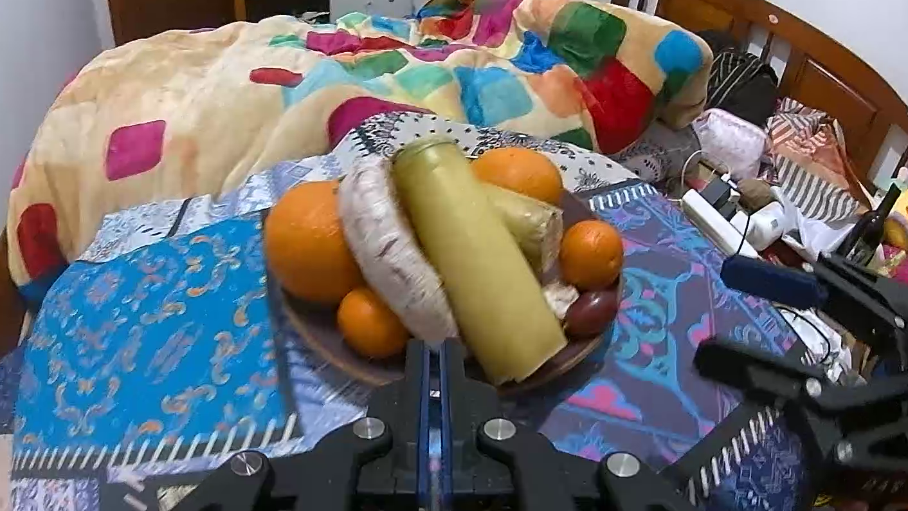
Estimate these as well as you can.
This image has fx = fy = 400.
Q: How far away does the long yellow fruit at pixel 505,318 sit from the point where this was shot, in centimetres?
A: The long yellow fruit at pixel 505,318 sits about 14.3 cm away.
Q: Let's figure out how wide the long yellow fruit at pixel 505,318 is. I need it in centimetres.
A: roughly 3.3 cm
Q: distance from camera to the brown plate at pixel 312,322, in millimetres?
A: Approximately 180 mm.
